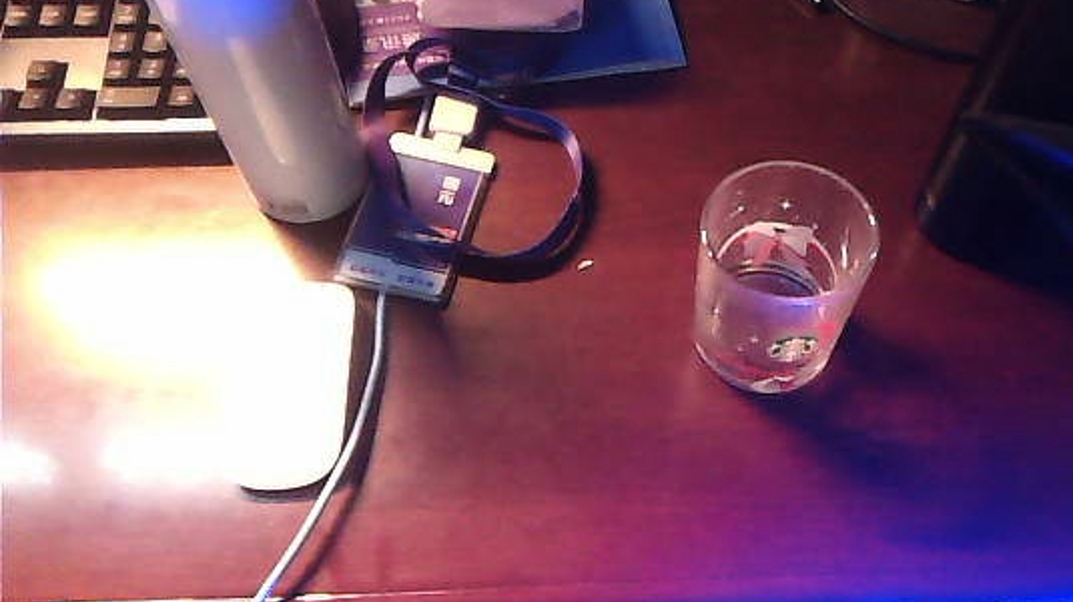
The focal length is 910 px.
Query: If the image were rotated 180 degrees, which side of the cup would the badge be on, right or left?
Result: Right
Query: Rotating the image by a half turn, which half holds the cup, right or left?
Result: Left
